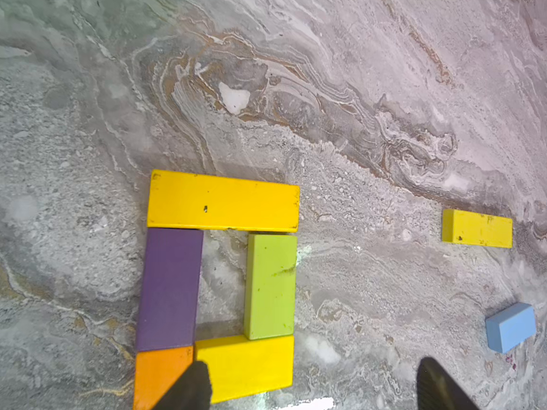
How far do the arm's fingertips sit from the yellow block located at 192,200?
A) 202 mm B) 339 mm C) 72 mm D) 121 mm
D
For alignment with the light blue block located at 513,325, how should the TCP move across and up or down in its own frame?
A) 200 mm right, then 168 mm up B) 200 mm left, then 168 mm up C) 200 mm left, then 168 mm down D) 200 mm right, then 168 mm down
D
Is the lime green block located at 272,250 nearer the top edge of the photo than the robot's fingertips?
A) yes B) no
A
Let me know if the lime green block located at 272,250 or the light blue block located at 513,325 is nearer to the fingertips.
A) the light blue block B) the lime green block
B
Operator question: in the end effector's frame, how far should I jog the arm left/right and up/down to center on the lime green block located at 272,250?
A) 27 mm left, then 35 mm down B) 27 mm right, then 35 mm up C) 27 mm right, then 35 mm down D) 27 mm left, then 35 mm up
A
